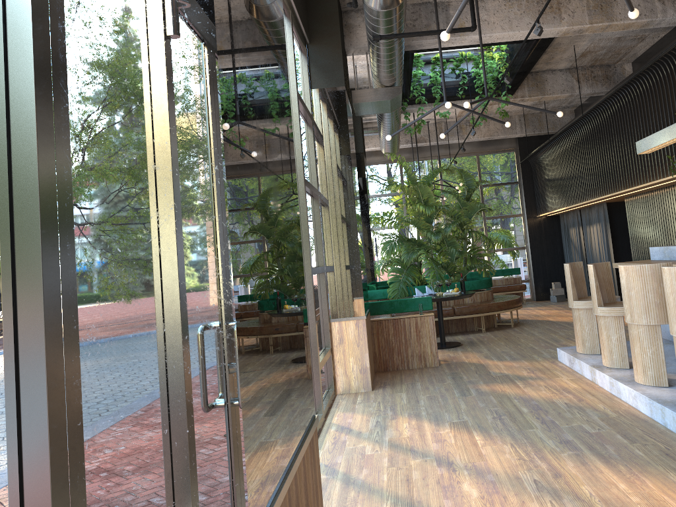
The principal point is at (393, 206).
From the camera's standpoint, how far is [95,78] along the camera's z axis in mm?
1339

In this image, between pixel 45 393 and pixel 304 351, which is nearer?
pixel 45 393

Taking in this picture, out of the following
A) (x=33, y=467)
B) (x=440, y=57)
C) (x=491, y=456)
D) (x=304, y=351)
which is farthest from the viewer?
(x=440, y=57)

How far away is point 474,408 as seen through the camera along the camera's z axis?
508 cm

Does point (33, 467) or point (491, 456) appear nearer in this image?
point (33, 467)

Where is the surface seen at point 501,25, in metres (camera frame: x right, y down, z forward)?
(1.32, -2.23, 7.22)

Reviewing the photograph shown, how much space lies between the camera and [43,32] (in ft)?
4.33

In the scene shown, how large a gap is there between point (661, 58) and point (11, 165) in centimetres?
743

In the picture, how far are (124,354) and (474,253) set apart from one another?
10138 millimetres

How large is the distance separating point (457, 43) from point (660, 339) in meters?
4.36

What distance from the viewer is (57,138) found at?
133 centimetres

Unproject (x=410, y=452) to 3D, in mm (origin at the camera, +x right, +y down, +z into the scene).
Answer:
(117, 1715, 4087)

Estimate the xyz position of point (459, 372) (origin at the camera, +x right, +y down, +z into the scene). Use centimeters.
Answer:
(74, 188, 664)

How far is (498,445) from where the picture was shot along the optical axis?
4049 mm

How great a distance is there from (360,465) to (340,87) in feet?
12.9

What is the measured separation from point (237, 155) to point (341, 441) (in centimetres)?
361

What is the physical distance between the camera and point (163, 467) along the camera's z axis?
126 centimetres

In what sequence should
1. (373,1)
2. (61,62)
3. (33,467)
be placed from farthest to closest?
(373,1), (61,62), (33,467)

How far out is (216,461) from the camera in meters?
1.26

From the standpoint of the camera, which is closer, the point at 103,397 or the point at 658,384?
the point at 103,397

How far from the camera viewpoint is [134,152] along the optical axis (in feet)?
4.34

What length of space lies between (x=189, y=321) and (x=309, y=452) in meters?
0.99

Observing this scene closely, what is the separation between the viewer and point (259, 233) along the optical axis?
5.24 feet
